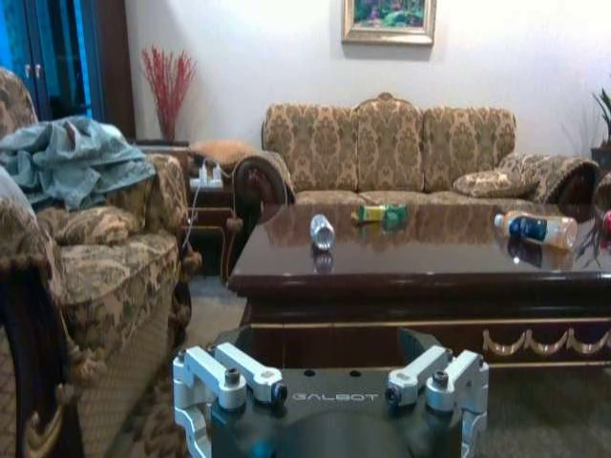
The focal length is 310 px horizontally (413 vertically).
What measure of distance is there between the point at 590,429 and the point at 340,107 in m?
2.071

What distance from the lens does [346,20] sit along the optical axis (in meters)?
2.646

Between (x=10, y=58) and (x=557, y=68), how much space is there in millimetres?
4442

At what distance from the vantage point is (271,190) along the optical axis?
1.925 metres

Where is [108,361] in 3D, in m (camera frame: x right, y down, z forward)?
(-0.559, 0.273, 0.851)

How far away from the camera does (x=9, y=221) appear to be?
58.0 centimetres

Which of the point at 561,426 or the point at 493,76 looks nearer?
the point at 561,426

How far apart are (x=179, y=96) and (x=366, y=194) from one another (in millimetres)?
1672

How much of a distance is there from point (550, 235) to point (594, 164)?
1503 millimetres

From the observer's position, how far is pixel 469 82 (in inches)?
108.89

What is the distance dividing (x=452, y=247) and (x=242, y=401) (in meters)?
0.889

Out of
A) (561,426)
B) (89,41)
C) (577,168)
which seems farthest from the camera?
(89,41)

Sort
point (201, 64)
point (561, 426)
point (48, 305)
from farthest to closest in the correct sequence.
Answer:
point (201, 64), point (561, 426), point (48, 305)

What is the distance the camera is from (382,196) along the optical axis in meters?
2.164

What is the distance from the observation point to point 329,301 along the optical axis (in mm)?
730

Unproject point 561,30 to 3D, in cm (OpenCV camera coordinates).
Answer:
(222.7, -132.6, 272.4)

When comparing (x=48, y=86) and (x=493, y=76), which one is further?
(x=493, y=76)

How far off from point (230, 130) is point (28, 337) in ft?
7.468

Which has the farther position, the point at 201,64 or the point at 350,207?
the point at 201,64

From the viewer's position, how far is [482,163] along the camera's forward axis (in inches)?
97.68

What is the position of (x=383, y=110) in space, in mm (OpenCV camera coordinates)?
(600, -737, 2527)

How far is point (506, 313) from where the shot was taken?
77.0cm

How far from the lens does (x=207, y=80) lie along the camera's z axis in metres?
2.689
